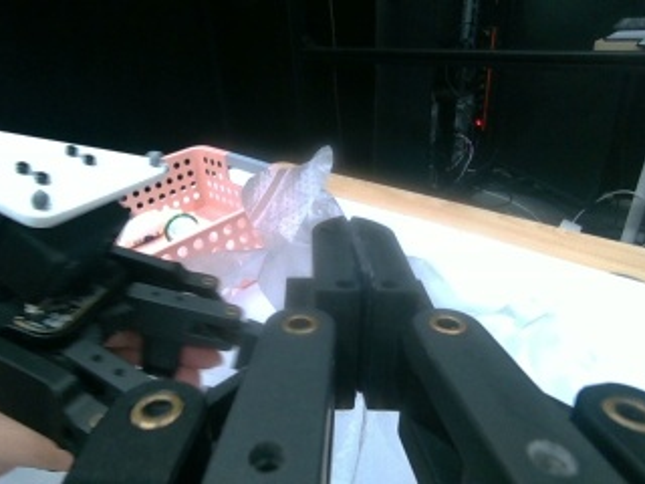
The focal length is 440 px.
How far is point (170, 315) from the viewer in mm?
186

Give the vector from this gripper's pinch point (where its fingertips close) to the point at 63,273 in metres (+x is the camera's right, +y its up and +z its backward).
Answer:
(-0.099, -0.005, -0.042)

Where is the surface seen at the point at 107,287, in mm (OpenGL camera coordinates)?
(-88, -19, -178)

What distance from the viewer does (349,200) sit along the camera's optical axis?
58.2 cm

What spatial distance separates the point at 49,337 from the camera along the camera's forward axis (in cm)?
14.9

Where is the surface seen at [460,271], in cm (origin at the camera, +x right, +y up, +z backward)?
(12.9, -2.7, -41.3)

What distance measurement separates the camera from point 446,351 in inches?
2.57

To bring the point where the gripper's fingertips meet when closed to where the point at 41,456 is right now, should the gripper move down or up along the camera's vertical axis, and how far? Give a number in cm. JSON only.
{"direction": "down", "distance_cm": 6.8}

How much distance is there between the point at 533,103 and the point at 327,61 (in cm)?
89.5

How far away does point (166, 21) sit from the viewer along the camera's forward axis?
1.218 meters

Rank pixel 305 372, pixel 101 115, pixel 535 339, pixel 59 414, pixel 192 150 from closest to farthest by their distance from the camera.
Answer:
pixel 305 372
pixel 59 414
pixel 535 339
pixel 192 150
pixel 101 115

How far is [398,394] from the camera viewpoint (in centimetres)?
8.0

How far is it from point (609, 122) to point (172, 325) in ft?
5.694

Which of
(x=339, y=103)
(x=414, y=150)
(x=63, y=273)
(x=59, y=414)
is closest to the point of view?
(x=59, y=414)

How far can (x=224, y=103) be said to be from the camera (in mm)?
1453

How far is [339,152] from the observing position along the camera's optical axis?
1.593 metres

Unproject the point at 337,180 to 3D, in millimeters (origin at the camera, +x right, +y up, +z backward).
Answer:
(22, 91, -650)

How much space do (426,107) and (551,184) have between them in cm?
60.5

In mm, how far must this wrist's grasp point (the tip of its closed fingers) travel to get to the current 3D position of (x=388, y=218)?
414

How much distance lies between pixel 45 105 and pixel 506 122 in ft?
5.575

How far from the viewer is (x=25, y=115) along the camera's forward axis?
990 mm

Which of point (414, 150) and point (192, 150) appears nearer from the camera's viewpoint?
point (192, 150)

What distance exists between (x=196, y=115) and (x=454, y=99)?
3.687 ft

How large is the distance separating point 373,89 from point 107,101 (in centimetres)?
78.9

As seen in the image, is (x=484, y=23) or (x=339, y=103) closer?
(x=339, y=103)

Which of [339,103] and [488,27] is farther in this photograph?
[488,27]

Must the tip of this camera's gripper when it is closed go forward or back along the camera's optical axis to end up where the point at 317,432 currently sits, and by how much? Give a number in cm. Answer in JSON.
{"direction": "back", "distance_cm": 6.1}
